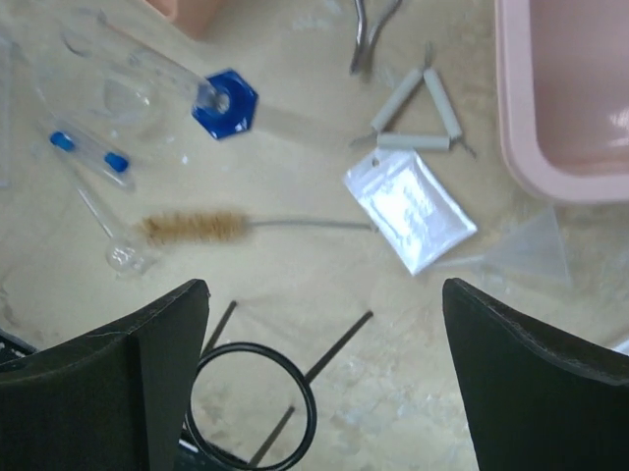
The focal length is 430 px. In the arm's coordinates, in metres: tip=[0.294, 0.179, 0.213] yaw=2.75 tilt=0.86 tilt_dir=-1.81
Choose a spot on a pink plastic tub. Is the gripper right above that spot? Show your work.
Pink plastic tub: at (617, 68)
Going straight down, the gripper lands at: (369, 248)
Gap right in the picture ≈ 0.177 m
Gap up in the picture ≈ 0.132 m
Picture right, in the arm's axes = (cos(yaw), sin(yaw)) = (cos(2.75), sin(2.75)) = (-0.924, 0.382)
Picture up, in the arm's axes = (-sin(yaw), cos(yaw)) = (-0.382, -0.924)
Move = gap right * picture right + gap up * picture up = 0.177 * (-0.924, 0.382) + 0.132 * (-0.382, -0.924) = (-0.214, -0.054) m
Target = tip + move = (0.294, 0.179) + (-0.214, -0.054) = (0.080, 0.125) m
Distance to move = sqrt((-0.214)^2 + (-0.054)^2) = 0.221 m
Lined up (within 0.02 m)? 0.221 >= 0.02, so no
